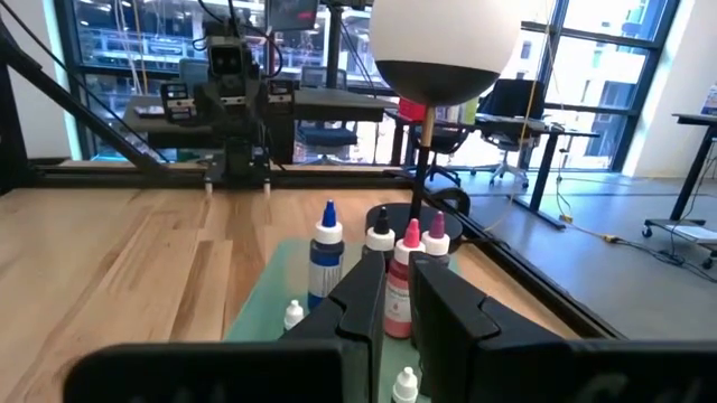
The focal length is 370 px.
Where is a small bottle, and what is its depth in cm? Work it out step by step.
Location: (379, 234)
Edges: (367, 235), (394, 241)
Apparent size = sqrt((394 - 367)**2 + (241 - 235)**2) = 28 px
Physical size ~ 2.7 cm
Depth = focal length * physical size / apparent size = 370 * 2.7 / 28 = 35.7 cm
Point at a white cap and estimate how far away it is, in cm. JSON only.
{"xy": [407, 381], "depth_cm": 25.7}
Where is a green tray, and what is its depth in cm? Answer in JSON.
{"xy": [280, 287], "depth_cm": 42.3}
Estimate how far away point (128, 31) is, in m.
2.996
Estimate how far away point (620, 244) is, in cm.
266.2
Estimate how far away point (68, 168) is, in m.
0.670
